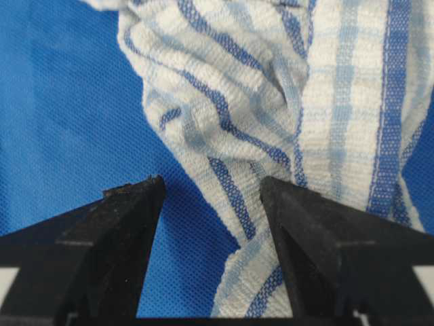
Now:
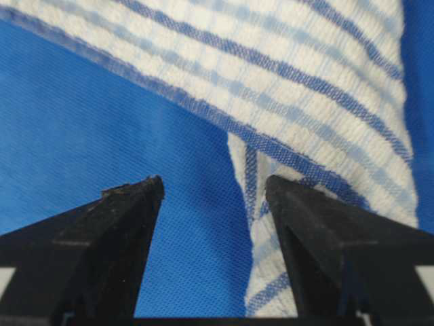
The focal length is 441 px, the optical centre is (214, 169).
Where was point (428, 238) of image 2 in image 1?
on the gripper
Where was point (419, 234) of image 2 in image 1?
on the gripper
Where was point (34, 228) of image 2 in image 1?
on the gripper
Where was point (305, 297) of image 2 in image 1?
on the gripper
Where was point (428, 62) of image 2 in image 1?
out of view
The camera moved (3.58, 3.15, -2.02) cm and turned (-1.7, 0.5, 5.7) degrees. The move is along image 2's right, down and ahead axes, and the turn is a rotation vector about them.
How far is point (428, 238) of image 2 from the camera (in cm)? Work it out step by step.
Match in image 1: it moves with the camera, so can't triangulate
Depth ≈ 8.4 cm
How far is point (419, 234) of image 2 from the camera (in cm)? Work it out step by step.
Match in image 1: it moves with the camera, so can't triangulate
Depth ≈ 8.6 cm
